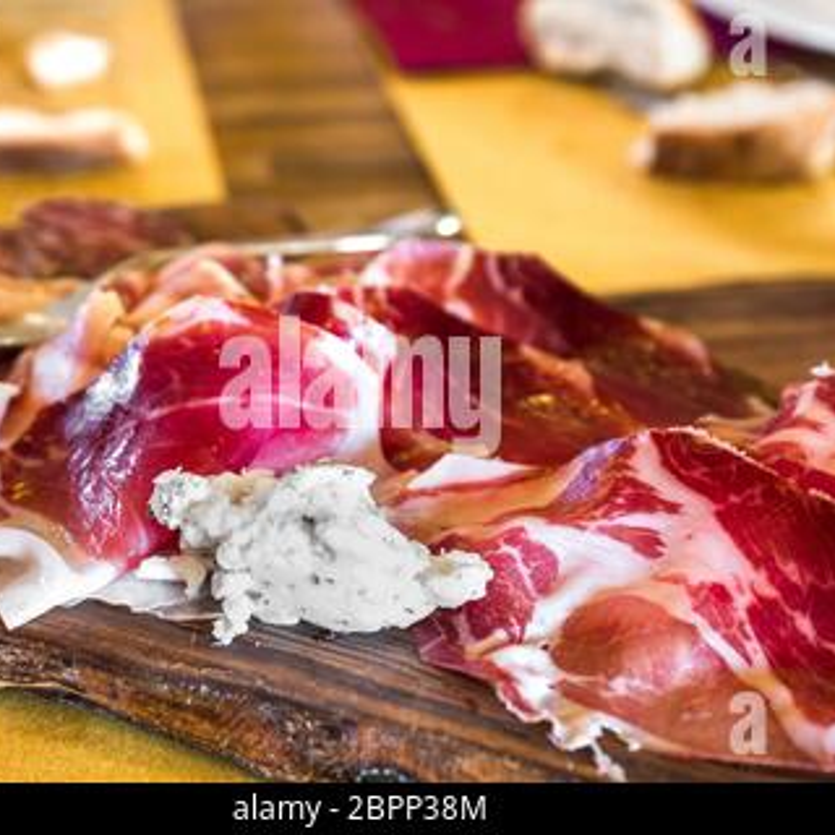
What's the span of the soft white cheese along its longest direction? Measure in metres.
0.079
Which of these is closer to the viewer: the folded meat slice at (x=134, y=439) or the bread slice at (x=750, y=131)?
folded meat slice
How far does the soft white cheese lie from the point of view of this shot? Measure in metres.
0.556
